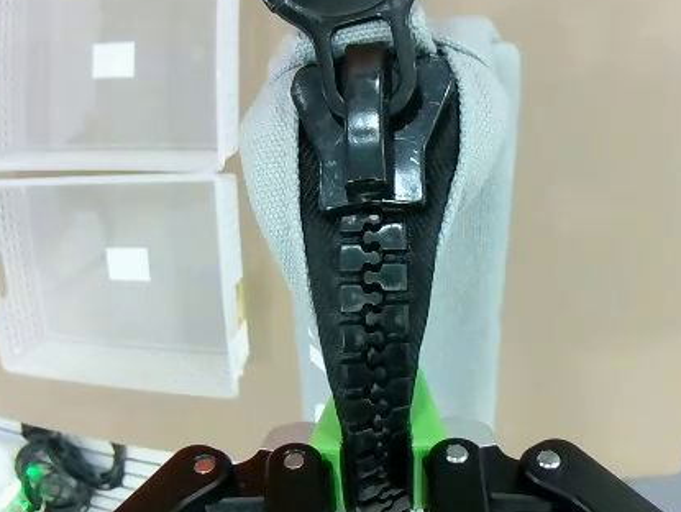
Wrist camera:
- I'd like the distance from the camera to the black zip @ x=366, y=312. Use cm.
- Estimated at 10.6 centimetres.
- Is the separation between the spot at x=404, y=79 and the camera under 7 centimetres? (Y/N)
- N.
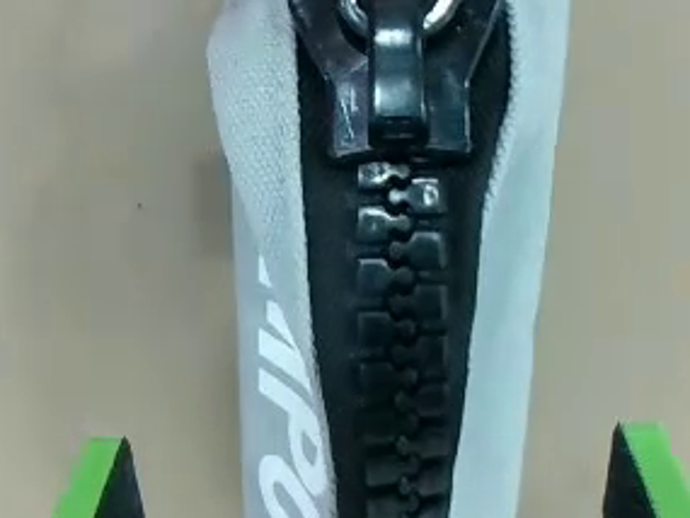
- I'd like the distance from the camera to the spot at x=185, y=163. Use cm.
- Estimated at 22.0 centimetres.
- Is the separation between the pouch @ x=386, y=332 and the camera under 30 centimetres? (Y/N)
- Y.
